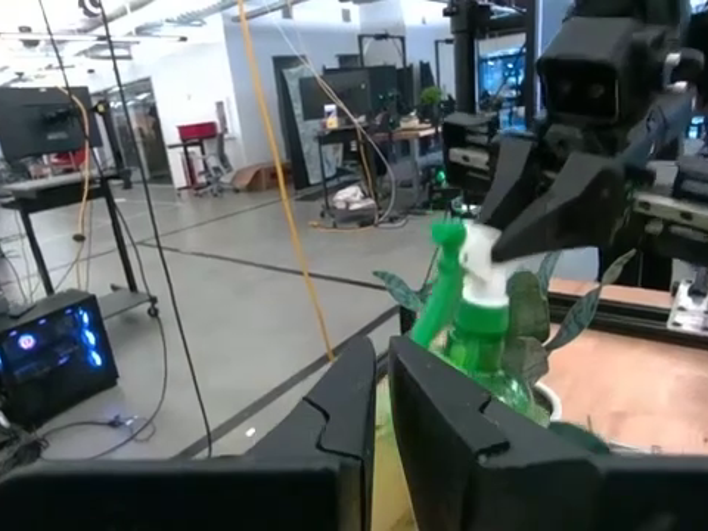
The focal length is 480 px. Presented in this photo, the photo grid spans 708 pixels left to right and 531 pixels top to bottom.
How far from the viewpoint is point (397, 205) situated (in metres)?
4.77

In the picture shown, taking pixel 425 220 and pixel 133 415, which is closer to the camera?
pixel 133 415

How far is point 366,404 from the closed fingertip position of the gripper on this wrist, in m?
0.04

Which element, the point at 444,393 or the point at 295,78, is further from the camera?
the point at 295,78

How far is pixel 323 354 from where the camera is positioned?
2430 millimetres

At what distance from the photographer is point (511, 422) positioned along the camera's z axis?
2.63 inches

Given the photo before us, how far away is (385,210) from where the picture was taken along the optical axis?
4786 mm

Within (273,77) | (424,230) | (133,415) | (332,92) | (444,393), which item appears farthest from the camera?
(273,77)

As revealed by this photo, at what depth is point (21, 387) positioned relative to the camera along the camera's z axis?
6.604ft

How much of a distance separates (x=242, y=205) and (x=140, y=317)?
2702mm

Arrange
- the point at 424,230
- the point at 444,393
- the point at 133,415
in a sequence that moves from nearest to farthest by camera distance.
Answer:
the point at 444,393 < the point at 133,415 < the point at 424,230

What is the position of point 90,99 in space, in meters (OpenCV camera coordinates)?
(-1.531, -0.964, 2.685)

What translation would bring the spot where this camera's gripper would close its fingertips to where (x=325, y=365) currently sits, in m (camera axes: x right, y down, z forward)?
(-0.150, 0.468, 2.228)

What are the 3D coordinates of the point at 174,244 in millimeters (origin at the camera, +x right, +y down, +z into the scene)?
(-1788, -213, 4660)

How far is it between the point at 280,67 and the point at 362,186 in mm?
1713

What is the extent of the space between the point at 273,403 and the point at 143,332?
4.145ft

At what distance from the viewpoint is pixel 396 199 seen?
476.1cm

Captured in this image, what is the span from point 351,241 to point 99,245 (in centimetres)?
209.0

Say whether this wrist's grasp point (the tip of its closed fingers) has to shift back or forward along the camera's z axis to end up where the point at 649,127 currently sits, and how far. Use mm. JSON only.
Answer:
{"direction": "forward", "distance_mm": 183}

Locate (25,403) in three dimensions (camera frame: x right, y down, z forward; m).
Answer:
(-1.466, 0.615, 2.030)

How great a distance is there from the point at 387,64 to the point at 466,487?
5.63 m

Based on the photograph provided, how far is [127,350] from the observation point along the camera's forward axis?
2698 millimetres

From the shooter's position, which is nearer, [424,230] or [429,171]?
[424,230]

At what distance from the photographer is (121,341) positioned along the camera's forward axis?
2810 mm

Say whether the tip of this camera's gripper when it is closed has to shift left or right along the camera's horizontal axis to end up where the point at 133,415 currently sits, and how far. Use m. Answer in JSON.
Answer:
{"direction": "left", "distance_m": 1.001}

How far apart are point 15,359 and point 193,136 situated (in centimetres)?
425.6

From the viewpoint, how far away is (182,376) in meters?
2.35
